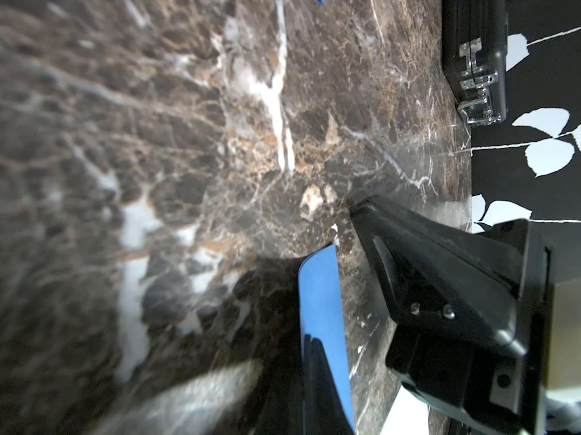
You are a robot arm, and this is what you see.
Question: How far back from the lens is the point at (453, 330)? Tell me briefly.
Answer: Close to 4.3 inches.

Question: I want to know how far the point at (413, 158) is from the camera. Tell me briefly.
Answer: Roughly 8.4 inches.

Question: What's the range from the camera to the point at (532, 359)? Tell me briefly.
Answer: Depth: 3.7 inches.

